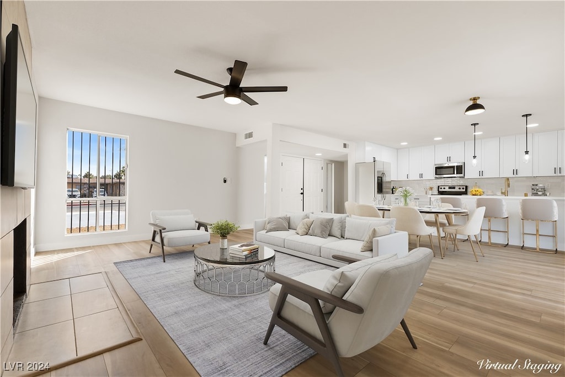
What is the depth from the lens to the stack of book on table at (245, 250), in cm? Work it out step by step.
Opposite edges: (228, 251), (259, 248)
Real size parallel to the image plane ≈ 36.1 cm
Size in the image = √((259 - 228)² + (251 - 248)²) = 31 px
Focal length ≈ 270 px
Distance = focal length × real size / size in the image = 270 × 36.1 / 31 = 314.4 cm
